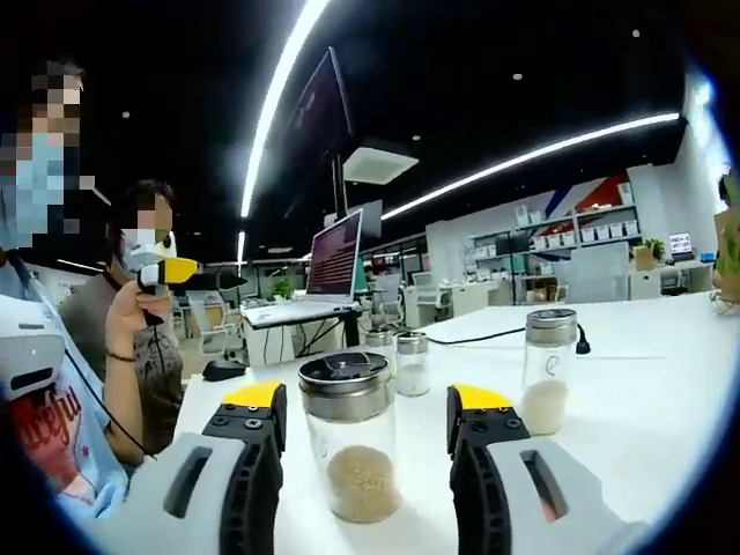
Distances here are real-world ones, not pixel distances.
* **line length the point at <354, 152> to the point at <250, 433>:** 3.07 m.
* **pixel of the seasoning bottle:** <350, 437>
